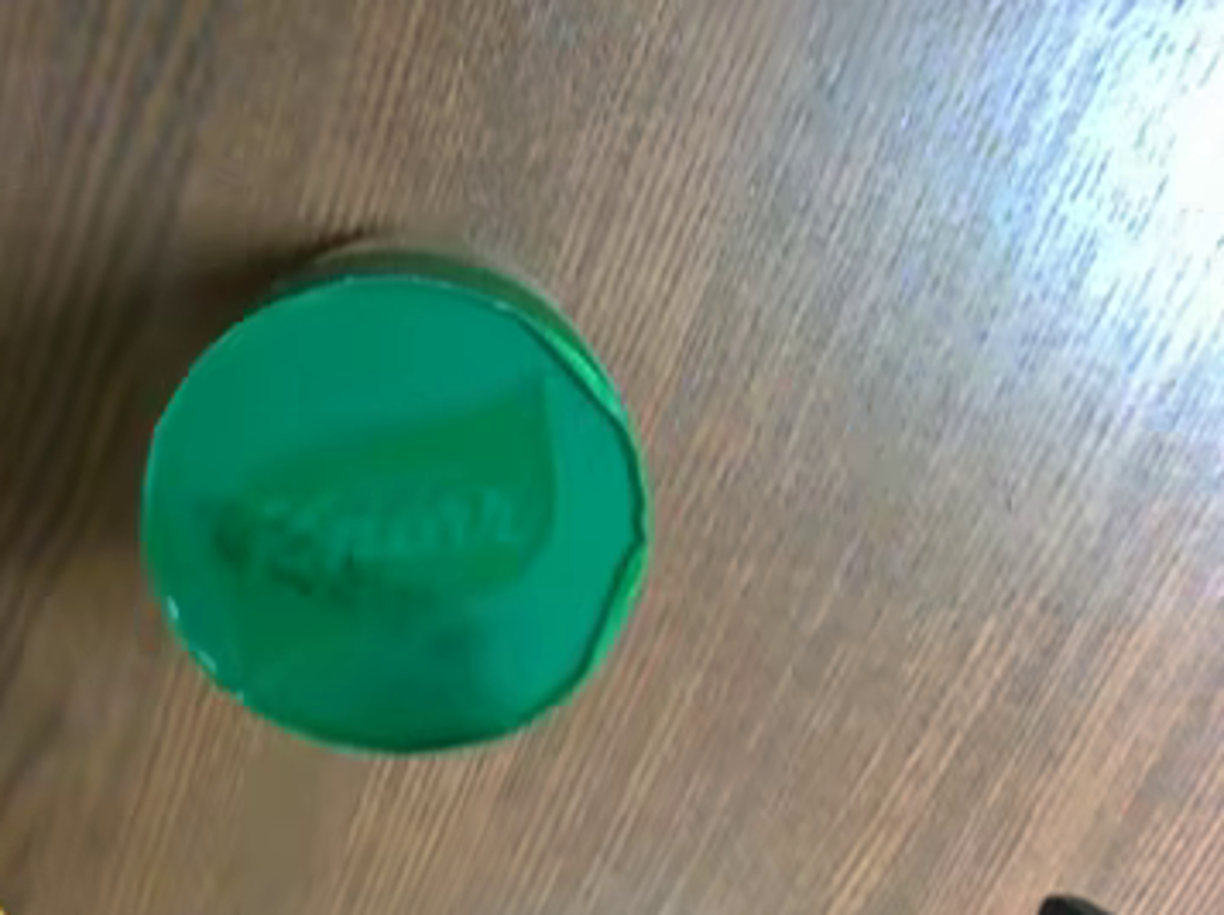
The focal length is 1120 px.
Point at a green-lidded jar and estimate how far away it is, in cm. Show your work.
Position in the image: (399, 467)
Endpoints: (238, 322), (561, 700)
Size in pixels = √((561 - 238)² + (700 - 322)²) = 497 px
True size ≈ 6.5 cm
Distance from the camera = focal length × true size / size in pixels = 1120 × 6.5 / 497 = 14.6 cm
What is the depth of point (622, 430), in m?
0.140
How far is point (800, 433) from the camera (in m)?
0.225
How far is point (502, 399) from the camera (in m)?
0.138
